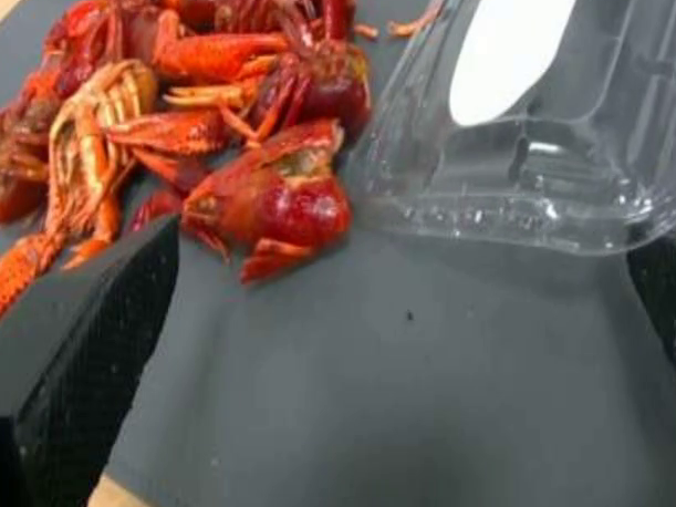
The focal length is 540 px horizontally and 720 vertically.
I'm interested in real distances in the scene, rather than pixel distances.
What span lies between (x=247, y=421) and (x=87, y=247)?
87 mm

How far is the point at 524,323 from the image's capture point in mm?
131

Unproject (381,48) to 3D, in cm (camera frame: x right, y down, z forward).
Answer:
(1.7, -6.0, 20.6)

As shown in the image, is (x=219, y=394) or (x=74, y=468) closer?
(x=74, y=468)

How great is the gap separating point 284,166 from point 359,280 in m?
0.03

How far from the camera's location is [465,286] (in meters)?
0.14

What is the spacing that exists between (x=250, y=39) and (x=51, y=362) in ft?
0.47

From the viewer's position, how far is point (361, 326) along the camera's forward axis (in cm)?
14.8

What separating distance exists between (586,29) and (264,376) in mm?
115

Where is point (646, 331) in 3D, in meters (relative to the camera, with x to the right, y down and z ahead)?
(0.070, 0.013, 0.120)

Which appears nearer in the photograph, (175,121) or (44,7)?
(175,121)

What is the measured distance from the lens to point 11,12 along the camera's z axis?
1.263 ft

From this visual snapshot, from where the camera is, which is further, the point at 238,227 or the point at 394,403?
the point at 238,227

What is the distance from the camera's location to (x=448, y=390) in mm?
130

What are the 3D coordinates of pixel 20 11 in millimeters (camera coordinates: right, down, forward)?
(-226, -129, 379)

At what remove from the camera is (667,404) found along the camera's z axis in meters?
0.11

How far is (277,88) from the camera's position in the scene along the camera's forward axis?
172 mm

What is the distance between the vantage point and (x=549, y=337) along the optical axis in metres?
0.13

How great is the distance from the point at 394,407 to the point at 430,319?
2.0 centimetres

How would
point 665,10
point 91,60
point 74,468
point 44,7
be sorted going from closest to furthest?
point 74,468 → point 665,10 → point 91,60 → point 44,7

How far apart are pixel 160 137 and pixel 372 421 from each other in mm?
114

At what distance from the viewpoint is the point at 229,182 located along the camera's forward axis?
15.9 centimetres

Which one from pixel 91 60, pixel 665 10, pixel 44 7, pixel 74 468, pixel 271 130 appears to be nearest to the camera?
pixel 74 468
